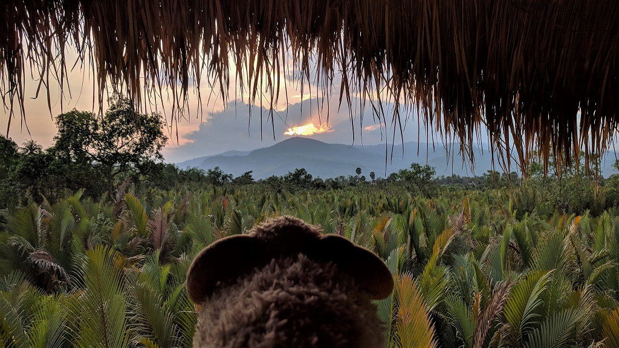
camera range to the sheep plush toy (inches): 9.2
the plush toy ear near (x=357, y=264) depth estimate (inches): 10.8
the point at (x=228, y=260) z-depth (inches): 10.5
